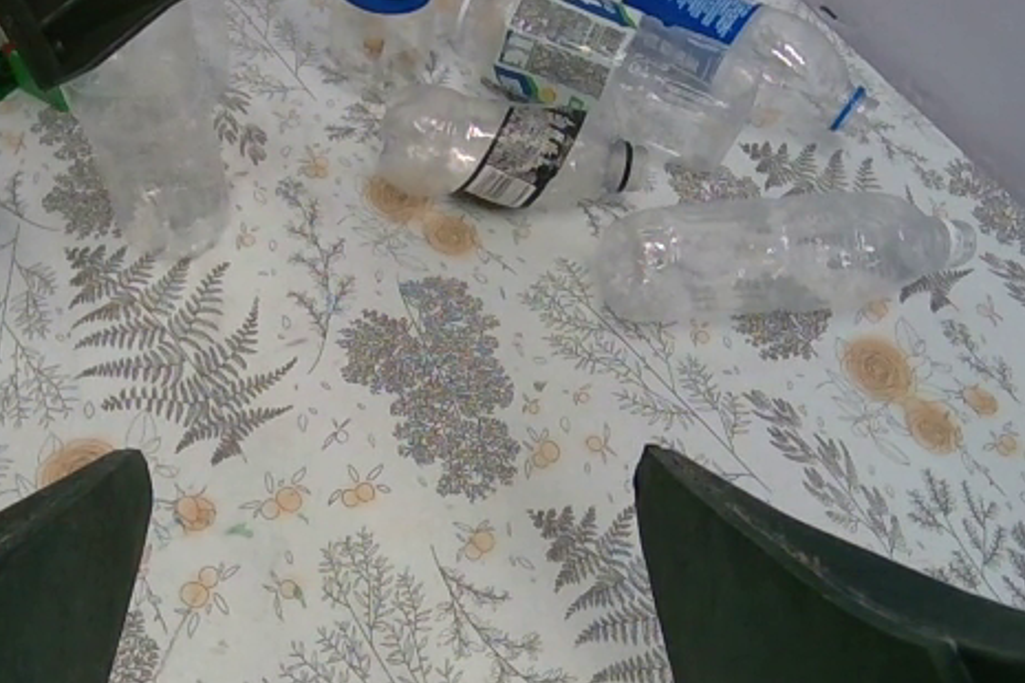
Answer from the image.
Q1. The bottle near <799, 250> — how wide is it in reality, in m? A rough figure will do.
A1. 0.06 meters

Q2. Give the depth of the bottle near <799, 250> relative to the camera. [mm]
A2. 462 millimeters

